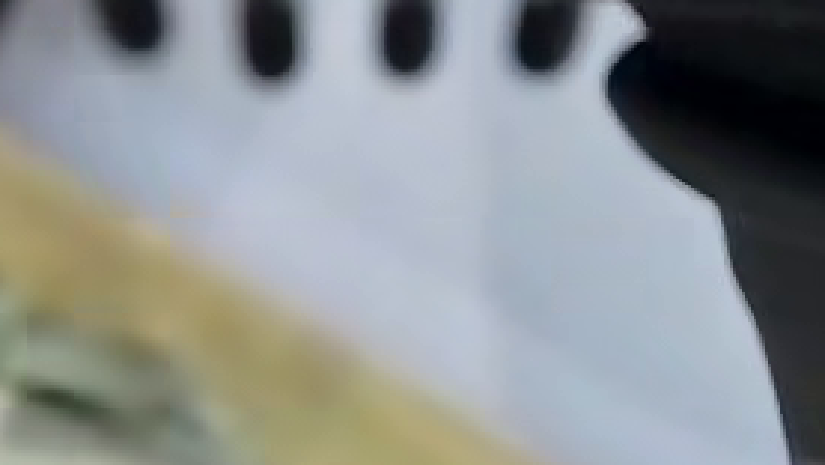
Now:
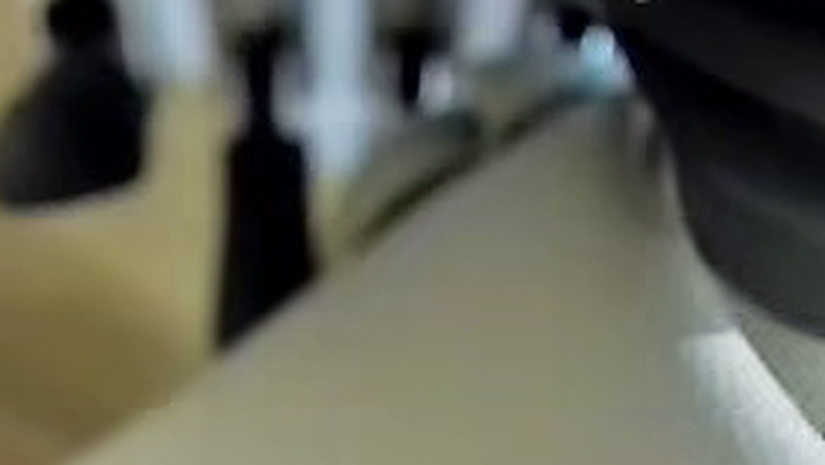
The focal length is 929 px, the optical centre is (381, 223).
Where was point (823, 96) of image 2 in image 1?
on the gripper
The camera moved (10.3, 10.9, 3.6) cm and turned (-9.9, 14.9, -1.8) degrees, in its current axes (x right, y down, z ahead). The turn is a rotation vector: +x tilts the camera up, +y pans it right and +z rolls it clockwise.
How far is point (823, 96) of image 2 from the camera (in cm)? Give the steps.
In image 1: it moves with the camera, so can't triangulate
Depth ~ 6.8 cm
